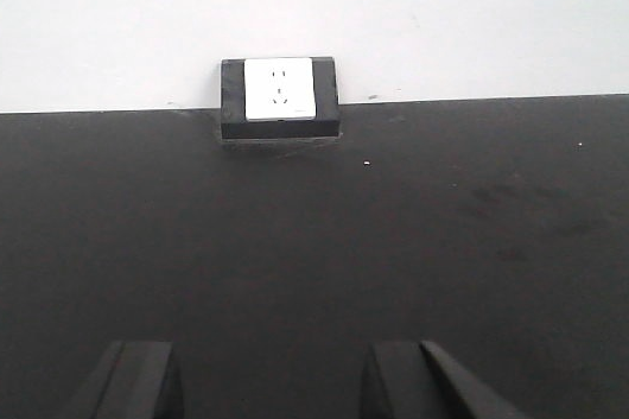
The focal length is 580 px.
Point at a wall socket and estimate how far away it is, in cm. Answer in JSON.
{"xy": [280, 93], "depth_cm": 72.6}
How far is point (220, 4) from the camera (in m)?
0.716
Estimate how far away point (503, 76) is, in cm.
78.6
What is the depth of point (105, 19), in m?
0.724
